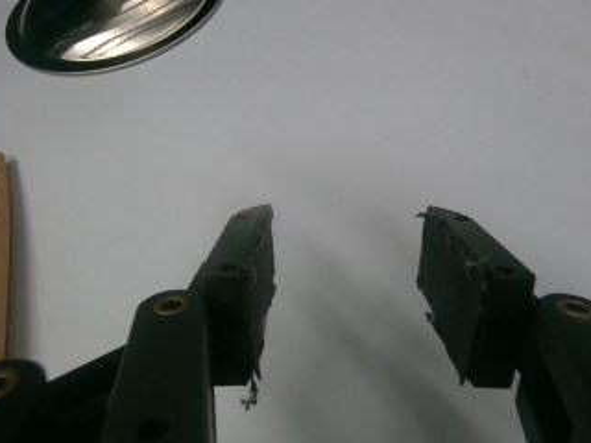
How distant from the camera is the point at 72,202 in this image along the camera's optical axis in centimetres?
19.0

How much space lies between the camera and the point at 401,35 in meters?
0.218

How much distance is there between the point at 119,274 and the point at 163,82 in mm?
115

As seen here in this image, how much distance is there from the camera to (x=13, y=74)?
0.246m

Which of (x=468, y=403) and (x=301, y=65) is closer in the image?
(x=468, y=403)

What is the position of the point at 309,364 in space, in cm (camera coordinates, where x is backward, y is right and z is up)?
(-13.9, 0.5, -5.0)

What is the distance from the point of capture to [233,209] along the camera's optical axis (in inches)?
6.91

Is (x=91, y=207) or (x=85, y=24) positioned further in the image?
(x=85, y=24)

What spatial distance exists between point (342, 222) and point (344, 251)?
0.013 meters

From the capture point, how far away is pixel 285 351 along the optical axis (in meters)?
0.142

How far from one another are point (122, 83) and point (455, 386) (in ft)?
0.731

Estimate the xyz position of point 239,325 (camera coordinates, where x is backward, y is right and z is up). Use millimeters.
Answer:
(-75, -10, -19)

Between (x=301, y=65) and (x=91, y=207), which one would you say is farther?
(x=301, y=65)

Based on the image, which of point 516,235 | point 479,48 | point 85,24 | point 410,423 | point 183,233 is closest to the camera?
point 410,423

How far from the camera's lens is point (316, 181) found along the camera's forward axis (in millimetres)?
177

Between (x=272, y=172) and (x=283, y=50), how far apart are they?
8.5 centimetres

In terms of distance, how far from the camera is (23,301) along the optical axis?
16.6cm

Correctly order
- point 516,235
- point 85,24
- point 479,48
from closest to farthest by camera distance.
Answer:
point 516,235, point 479,48, point 85,24

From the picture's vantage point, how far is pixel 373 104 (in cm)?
19.6

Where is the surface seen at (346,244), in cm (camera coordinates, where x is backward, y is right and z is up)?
(-16.0, 2.0, -0.9)

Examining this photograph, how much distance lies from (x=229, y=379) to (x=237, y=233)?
0.030 metres

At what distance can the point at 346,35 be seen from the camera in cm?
22.5

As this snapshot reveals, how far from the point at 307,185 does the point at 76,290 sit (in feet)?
0.344
